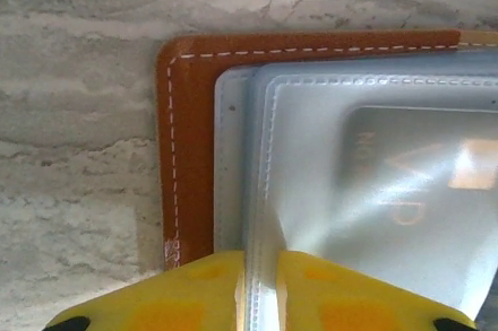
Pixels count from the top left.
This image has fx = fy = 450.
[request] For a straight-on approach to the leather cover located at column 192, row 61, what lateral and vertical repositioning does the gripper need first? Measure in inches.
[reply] 0.5 inches to the left, 1.8 inches up.
